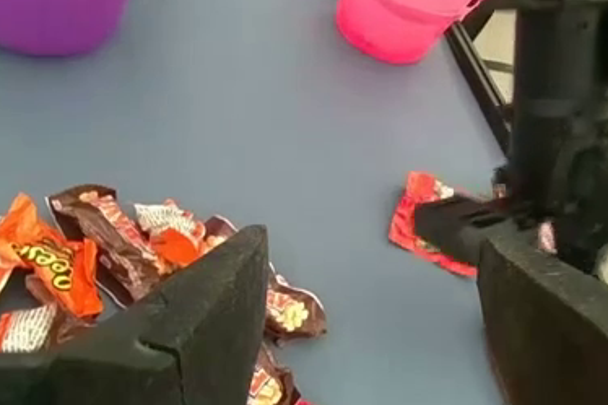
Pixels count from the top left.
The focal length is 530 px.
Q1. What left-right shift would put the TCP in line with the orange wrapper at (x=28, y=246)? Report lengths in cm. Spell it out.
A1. Left sixteen centimetres

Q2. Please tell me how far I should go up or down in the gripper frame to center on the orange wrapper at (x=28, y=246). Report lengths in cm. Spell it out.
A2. Down eight centimetres

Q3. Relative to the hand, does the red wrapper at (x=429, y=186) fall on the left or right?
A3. Right

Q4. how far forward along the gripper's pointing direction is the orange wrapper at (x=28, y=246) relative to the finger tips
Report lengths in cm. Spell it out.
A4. Fourteen centimetres

